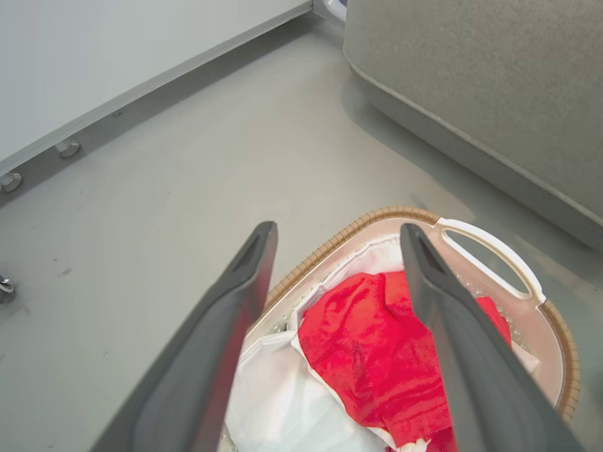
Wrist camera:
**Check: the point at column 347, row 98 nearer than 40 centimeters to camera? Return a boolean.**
False

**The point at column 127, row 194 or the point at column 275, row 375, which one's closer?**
The point at column 275, row 375.

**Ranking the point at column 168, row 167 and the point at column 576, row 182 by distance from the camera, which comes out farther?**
The point at column 168, row 167.

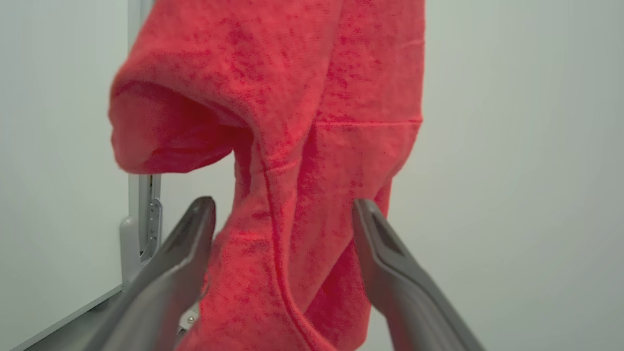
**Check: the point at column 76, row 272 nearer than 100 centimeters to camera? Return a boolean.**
True

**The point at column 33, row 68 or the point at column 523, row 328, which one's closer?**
The point at column 33, row 68.

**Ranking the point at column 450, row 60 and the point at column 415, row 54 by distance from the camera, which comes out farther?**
The point at column 450, row 60.

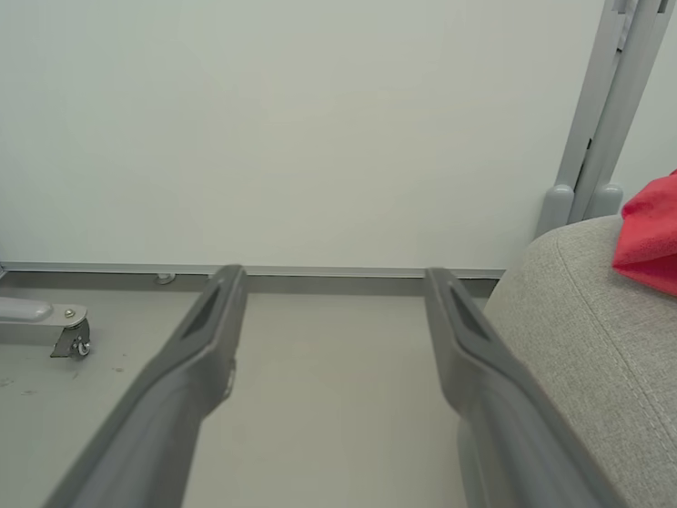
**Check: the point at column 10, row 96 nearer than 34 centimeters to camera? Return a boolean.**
False

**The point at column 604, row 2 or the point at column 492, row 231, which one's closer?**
The point at column 604, row 2.

